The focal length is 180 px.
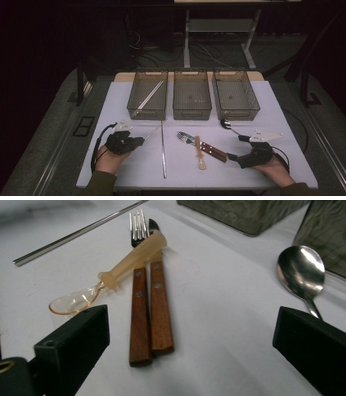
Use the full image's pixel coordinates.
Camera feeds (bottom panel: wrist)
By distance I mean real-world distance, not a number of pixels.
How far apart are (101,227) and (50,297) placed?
5.30 inches

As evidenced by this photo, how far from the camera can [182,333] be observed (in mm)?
138

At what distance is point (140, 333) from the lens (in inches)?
5.19

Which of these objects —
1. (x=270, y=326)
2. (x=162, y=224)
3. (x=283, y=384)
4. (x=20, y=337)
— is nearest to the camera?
(x=283, y=384)

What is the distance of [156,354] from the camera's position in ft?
0.418

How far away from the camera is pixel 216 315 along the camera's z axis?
144 millimetres

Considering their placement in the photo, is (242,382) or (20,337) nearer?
(242,382)

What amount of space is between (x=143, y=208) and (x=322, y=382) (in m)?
0.301

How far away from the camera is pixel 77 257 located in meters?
0.223

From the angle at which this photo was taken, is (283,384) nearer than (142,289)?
Yes

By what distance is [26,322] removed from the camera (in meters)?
0.166

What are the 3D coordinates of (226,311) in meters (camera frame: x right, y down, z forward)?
(0.044, 0.011, 0.146)

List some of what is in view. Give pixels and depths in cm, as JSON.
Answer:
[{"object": "metal spoon", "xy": [302, 269], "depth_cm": 14.7}, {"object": "amber plastic spoon", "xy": [122, 269], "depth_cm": 17.8}]

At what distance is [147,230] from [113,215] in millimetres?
87

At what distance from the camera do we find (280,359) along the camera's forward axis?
0.117 meters

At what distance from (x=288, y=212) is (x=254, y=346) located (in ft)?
0.609

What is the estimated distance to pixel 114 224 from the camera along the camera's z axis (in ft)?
0.871

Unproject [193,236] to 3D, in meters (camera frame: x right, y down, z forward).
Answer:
(0.025, -0.074, 0.217)
